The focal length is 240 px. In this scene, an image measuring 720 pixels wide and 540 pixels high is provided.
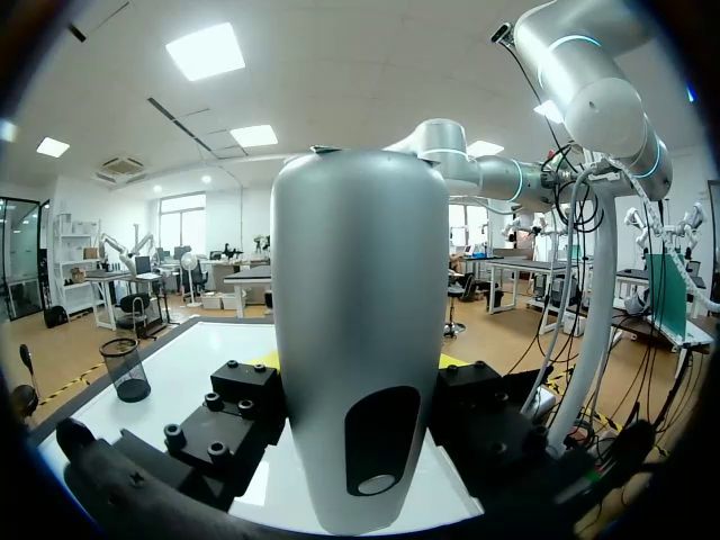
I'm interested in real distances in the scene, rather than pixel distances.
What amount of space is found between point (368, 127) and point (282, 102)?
126.9 cm

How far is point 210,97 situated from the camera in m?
1.667

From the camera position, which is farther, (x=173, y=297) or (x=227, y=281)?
(x=173, y=297)

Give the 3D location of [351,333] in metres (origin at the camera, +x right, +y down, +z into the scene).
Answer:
(-0.002, 0.019, 0.061)

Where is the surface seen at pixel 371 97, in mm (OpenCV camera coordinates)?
(141, -1820, 2157)

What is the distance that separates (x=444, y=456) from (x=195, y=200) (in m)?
6.413

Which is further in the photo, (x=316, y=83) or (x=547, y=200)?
(x=316, y=83)

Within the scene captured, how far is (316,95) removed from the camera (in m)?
2.071

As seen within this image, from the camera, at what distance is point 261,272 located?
202.5cm

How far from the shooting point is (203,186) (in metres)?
4.459

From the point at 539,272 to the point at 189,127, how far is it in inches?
180.47

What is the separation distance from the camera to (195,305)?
11.292ft

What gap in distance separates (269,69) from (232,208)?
13.300 ft

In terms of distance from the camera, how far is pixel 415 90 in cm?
198.5

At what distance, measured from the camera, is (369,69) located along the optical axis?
1650mm

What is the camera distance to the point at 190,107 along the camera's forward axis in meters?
1.709

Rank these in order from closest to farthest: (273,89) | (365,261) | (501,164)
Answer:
(365,261) < (501,164) < (273,89)

